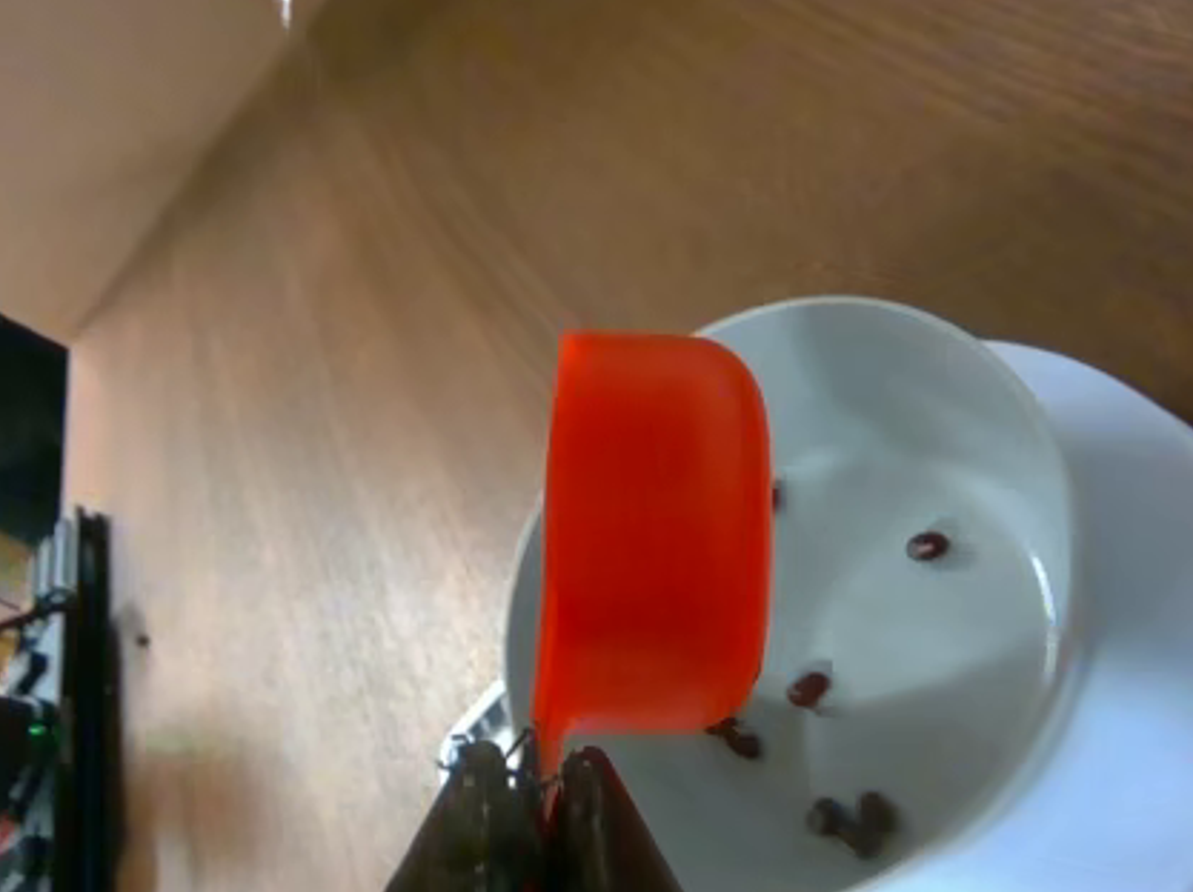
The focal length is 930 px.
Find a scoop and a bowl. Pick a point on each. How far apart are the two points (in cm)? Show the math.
Scoop: pixel (656, 458), depth ≈ 9.5 cm
Bowl: pixel (916, 453), depth ≈ 20.3 cm
Difference in the image plane ≈ 7.0 cm
Depth difference = 20.3 − 9.5 = 10.8 cm
Straight-line distance = √(difference in the image plane² + depth difference²) = √(7.0² + 10.8²) = 12.9 cm
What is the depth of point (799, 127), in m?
0.346
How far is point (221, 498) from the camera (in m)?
0.541
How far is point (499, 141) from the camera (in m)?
0.499
